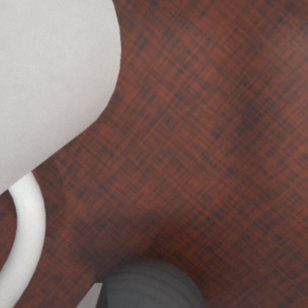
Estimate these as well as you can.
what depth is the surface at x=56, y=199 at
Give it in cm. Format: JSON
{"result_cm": 21.2}
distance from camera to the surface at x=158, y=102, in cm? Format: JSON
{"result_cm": 17.8}
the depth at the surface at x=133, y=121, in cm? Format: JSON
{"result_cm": 18.5}
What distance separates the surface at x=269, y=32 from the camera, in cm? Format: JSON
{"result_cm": 15.5}
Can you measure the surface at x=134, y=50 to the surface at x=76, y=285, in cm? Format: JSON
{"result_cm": 11.5}
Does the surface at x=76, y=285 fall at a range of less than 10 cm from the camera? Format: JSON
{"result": false}
